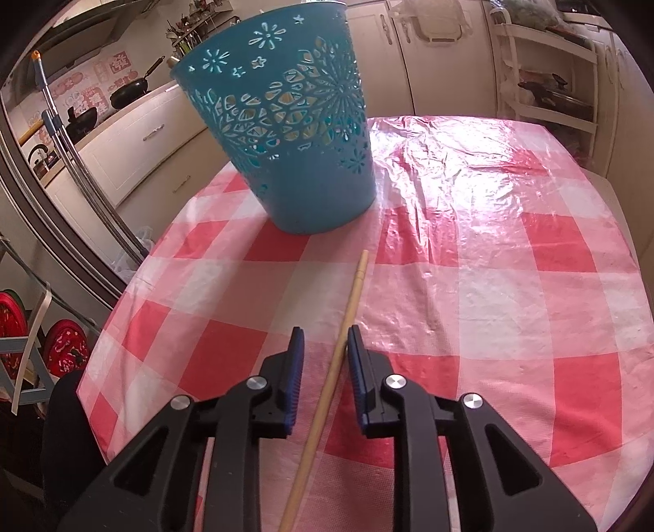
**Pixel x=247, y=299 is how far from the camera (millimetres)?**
173

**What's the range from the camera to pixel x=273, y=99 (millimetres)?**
108

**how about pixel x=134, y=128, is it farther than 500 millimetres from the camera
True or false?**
true

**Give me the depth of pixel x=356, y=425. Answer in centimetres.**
10.1

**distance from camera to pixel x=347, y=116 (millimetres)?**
134

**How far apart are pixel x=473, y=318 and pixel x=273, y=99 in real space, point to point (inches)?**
6.2

